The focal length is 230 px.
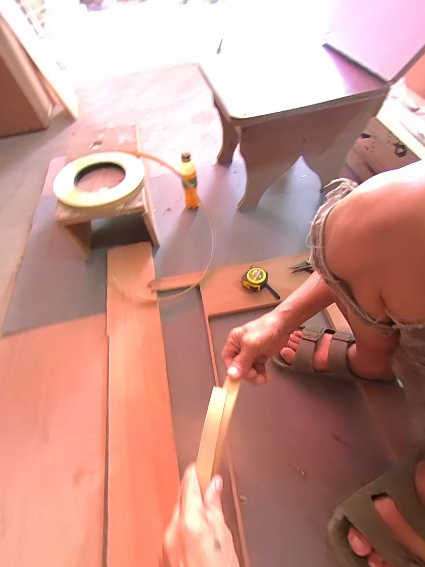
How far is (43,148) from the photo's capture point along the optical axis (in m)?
1.182

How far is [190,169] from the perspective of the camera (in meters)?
0.750

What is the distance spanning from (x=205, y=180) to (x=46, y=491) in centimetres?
101.6

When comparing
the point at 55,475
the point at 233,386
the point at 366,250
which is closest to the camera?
the point at 366,250

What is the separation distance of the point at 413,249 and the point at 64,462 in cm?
69.4

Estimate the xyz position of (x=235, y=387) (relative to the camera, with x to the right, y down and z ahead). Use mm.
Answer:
(34, 153, 343)

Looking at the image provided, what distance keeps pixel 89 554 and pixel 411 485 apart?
1.922ft

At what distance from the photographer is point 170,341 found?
1.996 feet

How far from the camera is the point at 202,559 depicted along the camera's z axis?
217 millimetres

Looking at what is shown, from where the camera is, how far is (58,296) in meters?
0.720

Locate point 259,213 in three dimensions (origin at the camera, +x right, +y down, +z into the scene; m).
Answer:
(0.167, -0.248, 0.828)

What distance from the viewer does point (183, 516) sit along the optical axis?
240 millimetres

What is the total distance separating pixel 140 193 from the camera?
0.681 meters

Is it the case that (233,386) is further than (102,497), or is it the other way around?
(102,497)

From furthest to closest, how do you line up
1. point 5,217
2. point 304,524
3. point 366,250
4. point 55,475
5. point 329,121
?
1. point 5,217
2. point 329,121
3. point 55,475
4. point 304,524
5. point 366,250

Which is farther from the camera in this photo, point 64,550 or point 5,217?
point 5,217

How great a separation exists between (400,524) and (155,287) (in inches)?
26.50

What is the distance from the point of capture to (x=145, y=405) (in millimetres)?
534

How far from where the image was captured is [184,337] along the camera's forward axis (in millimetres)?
620

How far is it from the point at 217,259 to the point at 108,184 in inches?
15.46

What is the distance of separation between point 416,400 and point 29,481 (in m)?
0.736

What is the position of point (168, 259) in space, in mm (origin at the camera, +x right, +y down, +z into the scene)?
(-147, -81, 777)

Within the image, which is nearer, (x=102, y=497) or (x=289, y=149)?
(x=102, y=497)
